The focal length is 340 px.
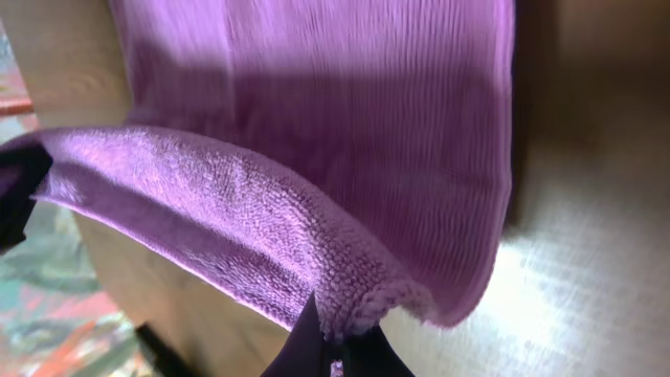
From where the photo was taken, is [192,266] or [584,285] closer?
[584,285]

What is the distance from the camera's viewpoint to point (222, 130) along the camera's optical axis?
200 mm

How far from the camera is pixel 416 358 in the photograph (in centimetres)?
16.1

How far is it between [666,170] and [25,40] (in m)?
0.765

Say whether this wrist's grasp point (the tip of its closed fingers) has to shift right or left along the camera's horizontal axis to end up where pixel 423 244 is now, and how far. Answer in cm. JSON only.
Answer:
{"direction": "right", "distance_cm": 3.4}

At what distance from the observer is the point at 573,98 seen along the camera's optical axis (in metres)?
0.091

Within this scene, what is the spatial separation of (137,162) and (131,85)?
0.419 ft

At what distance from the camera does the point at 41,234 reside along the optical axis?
98.2 cm

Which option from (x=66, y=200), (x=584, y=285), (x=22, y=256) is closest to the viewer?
(x=584, y=285)

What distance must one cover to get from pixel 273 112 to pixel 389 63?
70 mm

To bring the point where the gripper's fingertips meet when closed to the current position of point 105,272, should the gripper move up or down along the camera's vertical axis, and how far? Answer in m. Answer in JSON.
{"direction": "down", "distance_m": 0.149}

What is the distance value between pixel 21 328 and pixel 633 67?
1405 millimetres

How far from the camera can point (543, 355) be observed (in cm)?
11.8

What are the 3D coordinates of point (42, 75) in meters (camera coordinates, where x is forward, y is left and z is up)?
(0.538, 0.463, 0.177)

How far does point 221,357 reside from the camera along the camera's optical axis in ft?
1.178

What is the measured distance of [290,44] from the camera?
149 mm

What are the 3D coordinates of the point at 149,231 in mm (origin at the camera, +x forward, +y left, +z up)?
(181, 98, -24)

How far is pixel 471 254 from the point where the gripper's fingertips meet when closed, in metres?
0.053

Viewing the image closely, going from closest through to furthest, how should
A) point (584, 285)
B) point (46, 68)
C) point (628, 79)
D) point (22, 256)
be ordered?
point (628, 79), point (584, 285), point (46, 68), point (22, 256)

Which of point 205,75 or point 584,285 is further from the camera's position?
point 205,75

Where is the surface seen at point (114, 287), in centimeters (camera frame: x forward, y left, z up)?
(69.3, 44.7, -20.7)

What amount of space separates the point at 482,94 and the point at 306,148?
8.2cm

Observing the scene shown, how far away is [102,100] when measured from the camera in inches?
14.35

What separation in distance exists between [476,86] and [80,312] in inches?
54.21

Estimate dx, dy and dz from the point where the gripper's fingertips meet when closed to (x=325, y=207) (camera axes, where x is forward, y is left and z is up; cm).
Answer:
(0.9, 0.2, 2.8)

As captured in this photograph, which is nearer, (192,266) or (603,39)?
(603,39)

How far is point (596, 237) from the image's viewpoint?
0.097m
